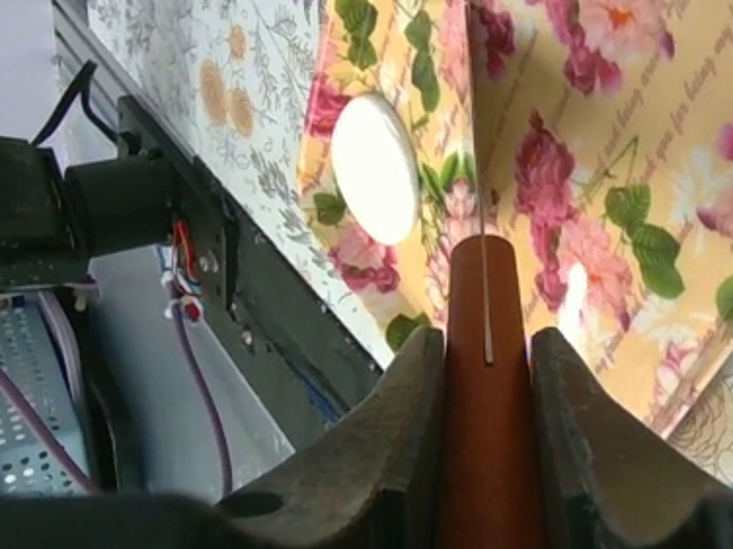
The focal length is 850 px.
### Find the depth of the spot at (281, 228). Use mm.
478 mm

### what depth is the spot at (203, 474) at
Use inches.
29.0 in

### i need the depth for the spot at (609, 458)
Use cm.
8.4 cm

